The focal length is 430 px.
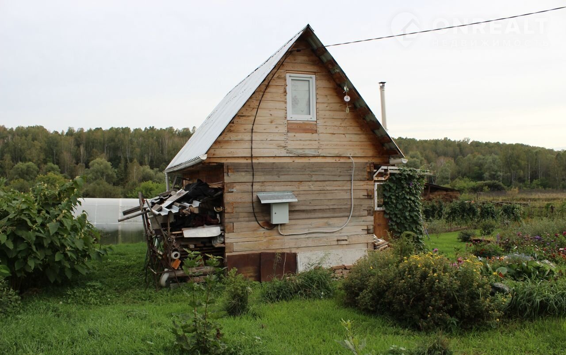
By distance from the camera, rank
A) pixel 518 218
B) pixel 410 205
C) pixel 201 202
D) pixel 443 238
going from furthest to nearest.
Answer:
1. pixel 518 218
2. pixel 443 238
3. pixel 410 205
4. pixel 201 202

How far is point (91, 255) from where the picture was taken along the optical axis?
9328 millimetres

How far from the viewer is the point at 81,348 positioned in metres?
5.30

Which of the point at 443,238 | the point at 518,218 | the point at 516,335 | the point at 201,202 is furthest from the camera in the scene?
the point at 518,218

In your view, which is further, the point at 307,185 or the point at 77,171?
the point at 77,171

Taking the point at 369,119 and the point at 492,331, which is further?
the point at 369,119

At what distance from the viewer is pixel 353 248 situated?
36.0 ft

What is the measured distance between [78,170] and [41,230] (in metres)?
63.7

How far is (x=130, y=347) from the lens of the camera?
210 inches

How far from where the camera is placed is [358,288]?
24.9ft

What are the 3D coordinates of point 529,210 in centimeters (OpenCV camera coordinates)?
(1367, 181, 2392)

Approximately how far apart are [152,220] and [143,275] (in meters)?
1.88

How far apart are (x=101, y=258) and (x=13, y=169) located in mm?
55887

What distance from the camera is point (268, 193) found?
33.3 feet

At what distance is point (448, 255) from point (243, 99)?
24.6ft

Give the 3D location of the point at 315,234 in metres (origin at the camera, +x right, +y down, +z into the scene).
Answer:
(0.80, 1.41, 10.65)

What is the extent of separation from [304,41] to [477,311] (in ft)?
22.9

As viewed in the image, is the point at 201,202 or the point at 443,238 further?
the point at 443,238

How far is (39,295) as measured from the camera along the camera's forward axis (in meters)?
8.47

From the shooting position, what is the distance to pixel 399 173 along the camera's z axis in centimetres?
1458

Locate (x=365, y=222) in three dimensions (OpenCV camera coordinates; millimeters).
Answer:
(2137, 1151, 11117)

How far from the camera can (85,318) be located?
6.72 meters

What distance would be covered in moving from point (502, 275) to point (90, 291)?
8092 mm
